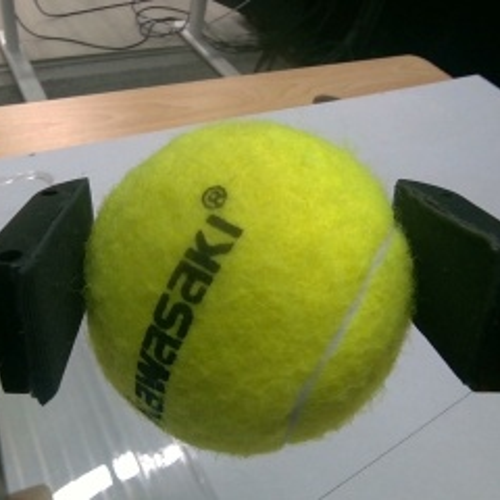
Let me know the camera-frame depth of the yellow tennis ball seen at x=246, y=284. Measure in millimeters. 61 millimeters
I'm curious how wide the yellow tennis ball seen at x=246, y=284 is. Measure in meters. 0.055 meters
